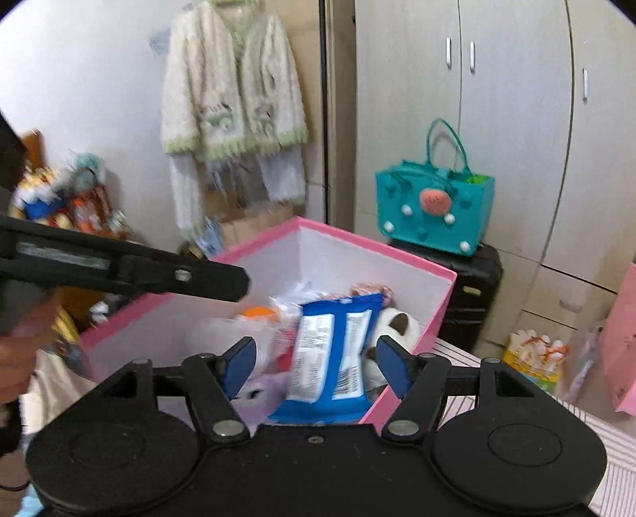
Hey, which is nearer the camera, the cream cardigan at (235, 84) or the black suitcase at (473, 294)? the black suitcase
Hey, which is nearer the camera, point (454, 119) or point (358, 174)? point (454, 119)
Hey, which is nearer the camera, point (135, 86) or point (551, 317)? point (551, 317)
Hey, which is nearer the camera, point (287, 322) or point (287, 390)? point (287, 390)
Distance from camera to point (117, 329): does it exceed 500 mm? no
